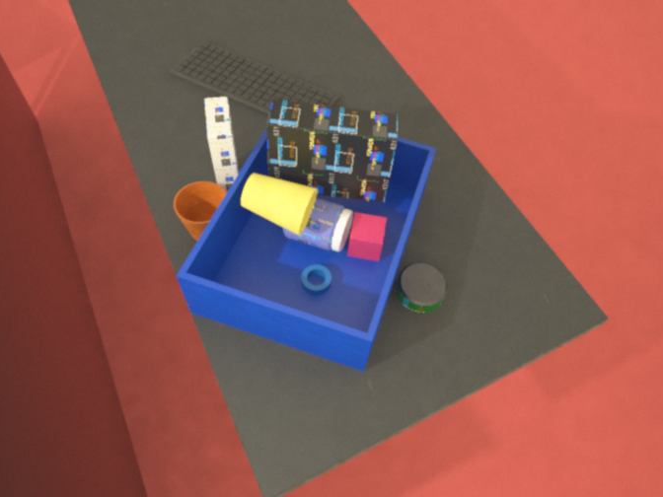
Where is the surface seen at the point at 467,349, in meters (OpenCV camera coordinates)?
(0.225, 0.168, 0.869)

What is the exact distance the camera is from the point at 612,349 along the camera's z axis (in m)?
1.801

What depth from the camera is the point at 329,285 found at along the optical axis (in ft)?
2.968

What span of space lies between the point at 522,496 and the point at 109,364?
1.322 meters

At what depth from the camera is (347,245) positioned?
38.16 inches

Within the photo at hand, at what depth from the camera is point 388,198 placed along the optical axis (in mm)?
1033

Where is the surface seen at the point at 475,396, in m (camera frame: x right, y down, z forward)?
(0.464, 0.480, 1.691)

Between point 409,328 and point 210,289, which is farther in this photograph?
point 409,328

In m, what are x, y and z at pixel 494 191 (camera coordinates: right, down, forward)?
(0.332, -0.115, 1.060)

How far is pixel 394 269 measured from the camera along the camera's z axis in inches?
31.79

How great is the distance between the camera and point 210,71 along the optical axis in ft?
3.900

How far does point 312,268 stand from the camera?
916mm

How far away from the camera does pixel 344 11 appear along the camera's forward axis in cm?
136.9

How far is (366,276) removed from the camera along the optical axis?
3.066 feet

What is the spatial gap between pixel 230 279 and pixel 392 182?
372 mm

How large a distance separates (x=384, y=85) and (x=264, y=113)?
290 millimetres

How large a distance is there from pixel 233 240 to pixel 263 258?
2.47 inches

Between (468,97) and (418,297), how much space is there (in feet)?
6.111

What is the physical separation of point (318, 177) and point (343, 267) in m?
0.166

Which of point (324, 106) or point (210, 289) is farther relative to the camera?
point (324, 106)
